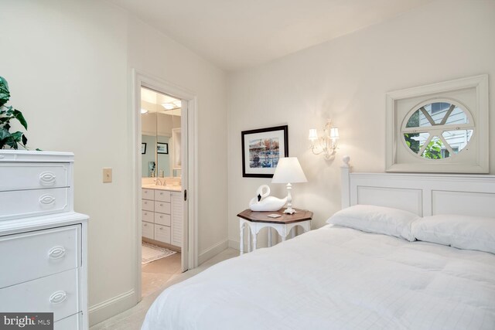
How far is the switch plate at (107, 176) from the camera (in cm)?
201.8
